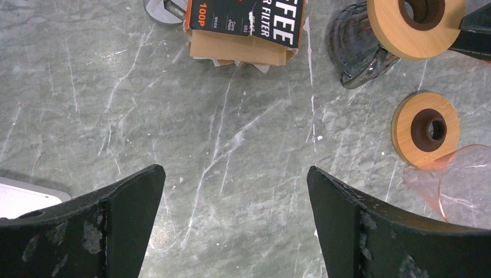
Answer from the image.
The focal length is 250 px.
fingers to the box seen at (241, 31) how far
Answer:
Measured at the fingertips, my distance to the box is 19.4 centimetres.
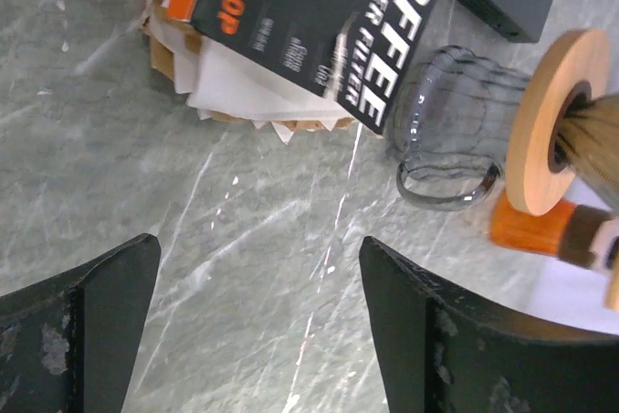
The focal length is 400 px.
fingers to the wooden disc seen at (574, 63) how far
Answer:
Measured at the fingertips, my distance to the wooden disc seen at (574, 63) is 22.0 centimetres.
